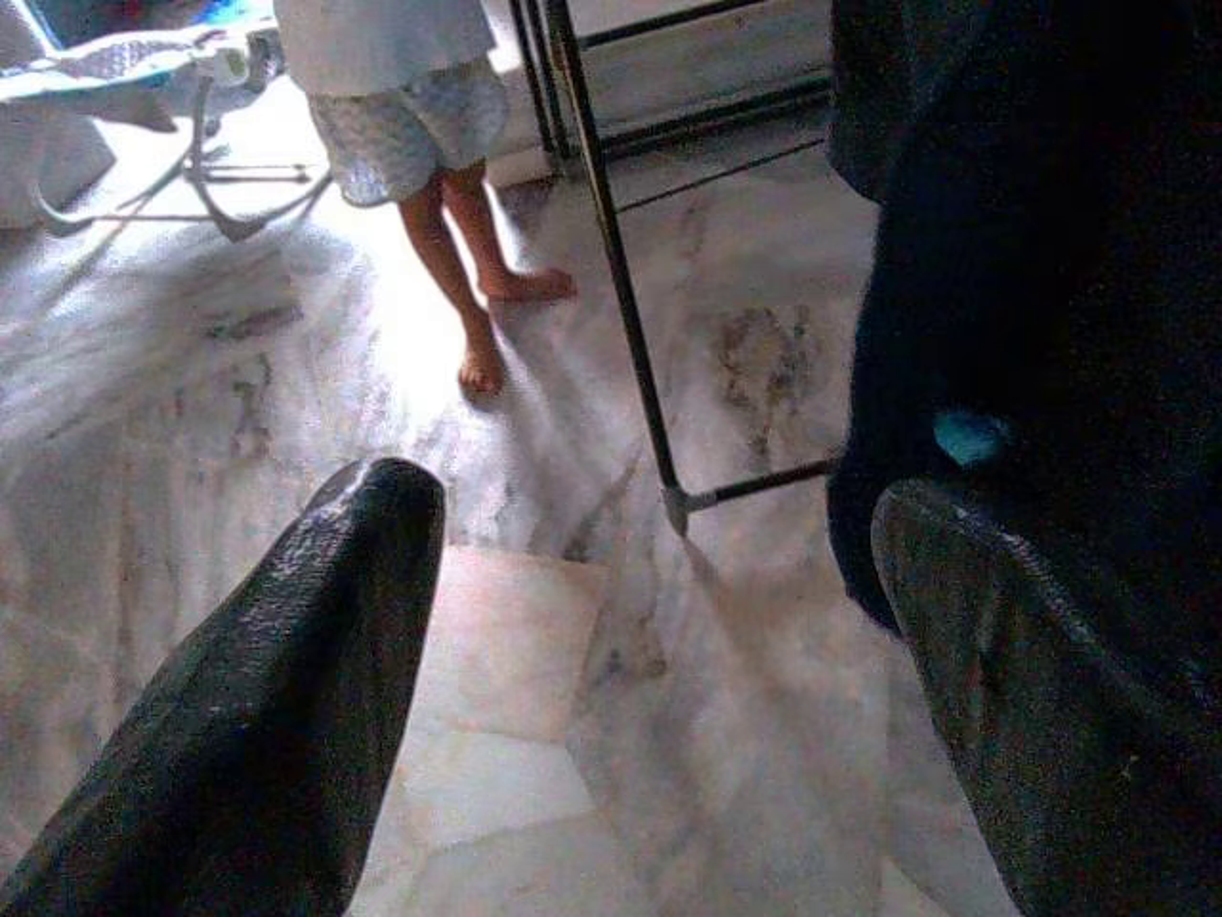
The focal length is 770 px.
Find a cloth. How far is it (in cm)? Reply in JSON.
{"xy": [392, 138], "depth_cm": 90.5}
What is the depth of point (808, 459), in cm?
93.2
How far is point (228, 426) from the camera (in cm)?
113.3
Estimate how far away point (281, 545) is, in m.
0.072
